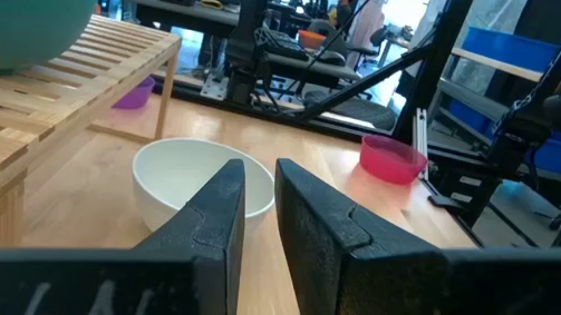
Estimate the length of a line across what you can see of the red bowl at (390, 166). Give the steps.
Real size: about 10.2 cm
Edge pixels: (362, 149), (419, 173)
Size in the image = sqrt((419 - 362)^2 + (173 - 149)^2) = 62 px
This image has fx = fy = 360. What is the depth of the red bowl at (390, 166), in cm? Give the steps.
Distance from the camera = focal length * real size / size in the image = 360 * 10.2 / 62 = 59.2 cm
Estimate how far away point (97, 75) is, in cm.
27.4
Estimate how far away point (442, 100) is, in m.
3.60
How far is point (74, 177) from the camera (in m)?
0.43
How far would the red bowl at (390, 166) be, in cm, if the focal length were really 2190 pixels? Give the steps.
Distance from the camera = focal length * real size / size in the image = 2190 * 10.2 / 62 = 360.3 cm
